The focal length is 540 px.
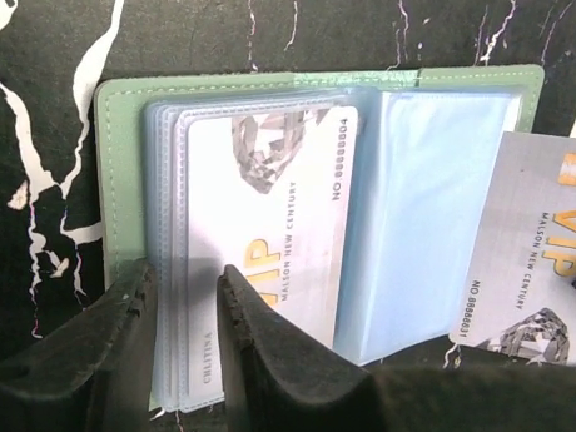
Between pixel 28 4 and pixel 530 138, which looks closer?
pixel 28 4

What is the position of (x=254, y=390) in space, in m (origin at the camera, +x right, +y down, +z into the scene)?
(-0.005, 0.023, 0.073)

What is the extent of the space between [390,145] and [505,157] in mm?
55

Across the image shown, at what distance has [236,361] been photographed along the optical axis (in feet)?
0.315

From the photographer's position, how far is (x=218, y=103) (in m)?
0.136

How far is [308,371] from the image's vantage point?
78 mm

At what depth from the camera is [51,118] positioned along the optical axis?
0.420 feet

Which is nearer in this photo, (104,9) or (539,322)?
(104,9)

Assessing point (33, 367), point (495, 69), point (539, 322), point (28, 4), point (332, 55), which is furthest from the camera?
point (539, 322)

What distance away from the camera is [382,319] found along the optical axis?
0.197m

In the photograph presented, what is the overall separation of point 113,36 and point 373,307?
0.121 metres

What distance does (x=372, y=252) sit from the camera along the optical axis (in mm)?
182

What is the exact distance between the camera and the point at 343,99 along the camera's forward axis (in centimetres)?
15.8

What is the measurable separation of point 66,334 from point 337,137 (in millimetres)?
97

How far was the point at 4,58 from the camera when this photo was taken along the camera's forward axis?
0.118m

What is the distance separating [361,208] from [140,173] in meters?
0.072

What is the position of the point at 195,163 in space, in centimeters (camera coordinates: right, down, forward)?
(-2.4, -1.3, 13.6)

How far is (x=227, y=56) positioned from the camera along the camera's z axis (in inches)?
5.81

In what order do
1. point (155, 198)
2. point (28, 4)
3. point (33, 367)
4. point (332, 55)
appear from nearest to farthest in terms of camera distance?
point (33, 367) → point (28, 4) → point (155, 198) → point (332, 55)

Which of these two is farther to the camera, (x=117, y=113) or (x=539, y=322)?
(x=539, y=322)

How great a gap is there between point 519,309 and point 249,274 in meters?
0.116

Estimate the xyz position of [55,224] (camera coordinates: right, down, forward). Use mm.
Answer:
(-62, 2, 137)
